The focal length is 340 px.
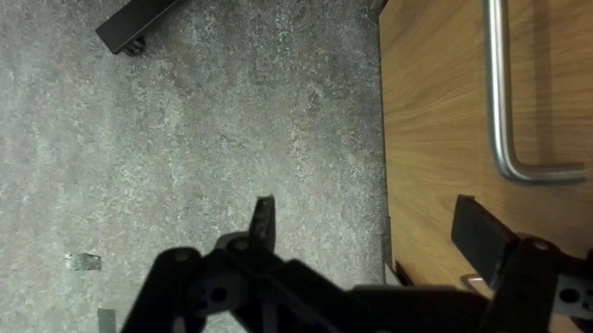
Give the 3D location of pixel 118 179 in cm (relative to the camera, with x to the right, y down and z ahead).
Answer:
(-47.4, 2.9, 89.5)

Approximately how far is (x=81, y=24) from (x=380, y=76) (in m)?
0.771

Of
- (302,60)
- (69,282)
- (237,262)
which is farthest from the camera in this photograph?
(69,282)

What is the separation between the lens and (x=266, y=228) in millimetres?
130

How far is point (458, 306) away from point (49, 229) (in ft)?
3.609

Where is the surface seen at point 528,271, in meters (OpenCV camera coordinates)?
(0.064, 0.029, 0.095)

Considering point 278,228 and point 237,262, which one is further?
point 278,228

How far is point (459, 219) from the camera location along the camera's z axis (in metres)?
0.156

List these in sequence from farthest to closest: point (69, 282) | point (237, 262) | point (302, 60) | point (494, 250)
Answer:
point (69, 282), point (302, 60), point (494, 250), point (237, 262)

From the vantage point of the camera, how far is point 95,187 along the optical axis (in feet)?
2.955

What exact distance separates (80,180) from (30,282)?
32.6 cm

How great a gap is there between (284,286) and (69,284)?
1082 millimetres

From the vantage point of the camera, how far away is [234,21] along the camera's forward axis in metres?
0.852

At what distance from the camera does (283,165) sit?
0.869 metres

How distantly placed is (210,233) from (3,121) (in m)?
0.625

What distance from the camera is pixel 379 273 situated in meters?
0.874

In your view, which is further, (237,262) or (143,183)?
(143,183)

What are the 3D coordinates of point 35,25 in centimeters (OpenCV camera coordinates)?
(-67.6, -36.7, 87.6)

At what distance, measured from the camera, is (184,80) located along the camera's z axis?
2.848 ft

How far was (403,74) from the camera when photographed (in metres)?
0.654

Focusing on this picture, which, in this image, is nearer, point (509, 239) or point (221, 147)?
point (509, 239)

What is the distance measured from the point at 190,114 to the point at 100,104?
0.777 ft

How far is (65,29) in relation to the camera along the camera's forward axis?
0.873 metres
